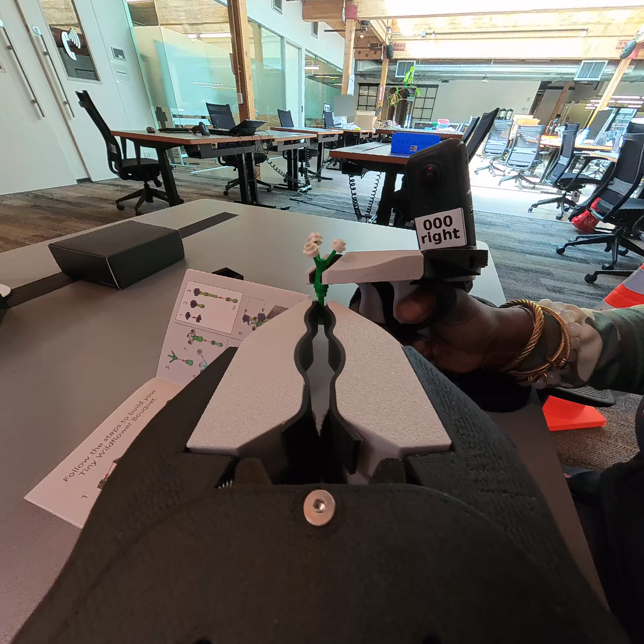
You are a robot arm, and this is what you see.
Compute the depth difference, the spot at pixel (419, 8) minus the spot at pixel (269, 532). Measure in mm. 4874
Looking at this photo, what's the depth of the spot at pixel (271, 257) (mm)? 471
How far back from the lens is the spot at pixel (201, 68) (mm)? 4523
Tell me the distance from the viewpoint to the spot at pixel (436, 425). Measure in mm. 68
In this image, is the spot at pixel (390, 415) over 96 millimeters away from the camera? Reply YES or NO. NO
